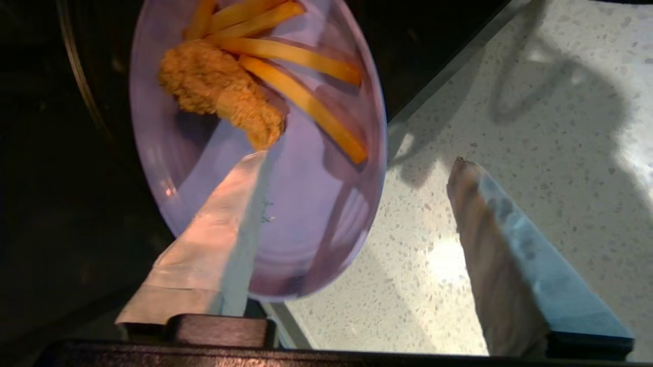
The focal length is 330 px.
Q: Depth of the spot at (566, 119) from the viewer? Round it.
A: Looks like 17 cm.
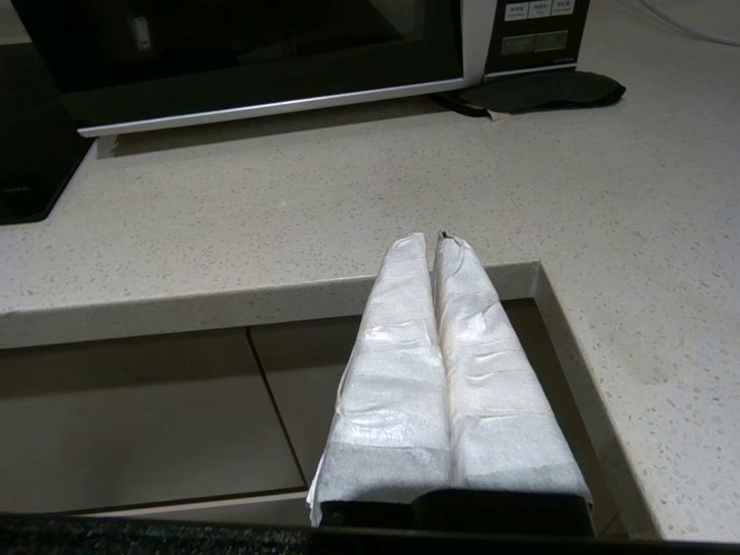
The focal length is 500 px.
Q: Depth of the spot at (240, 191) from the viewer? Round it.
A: Looks like 44 cm.
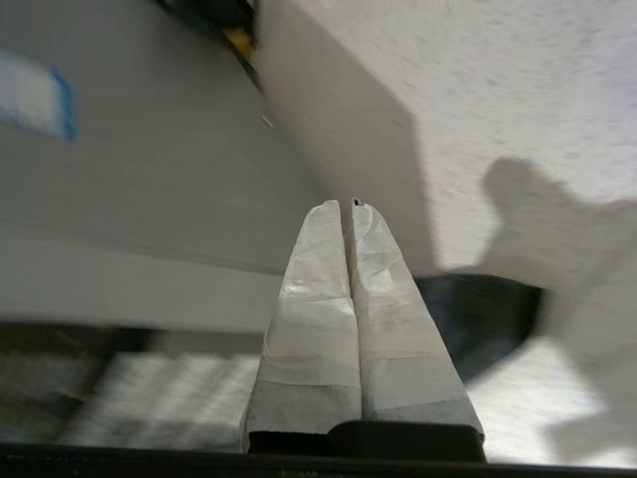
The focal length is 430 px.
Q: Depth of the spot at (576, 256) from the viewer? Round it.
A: Looks like 18 cm.
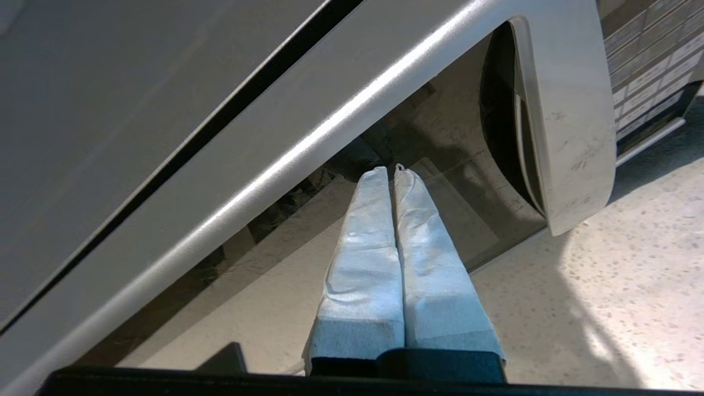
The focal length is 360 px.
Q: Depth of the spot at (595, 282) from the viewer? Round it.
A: Looks like 28 cm.
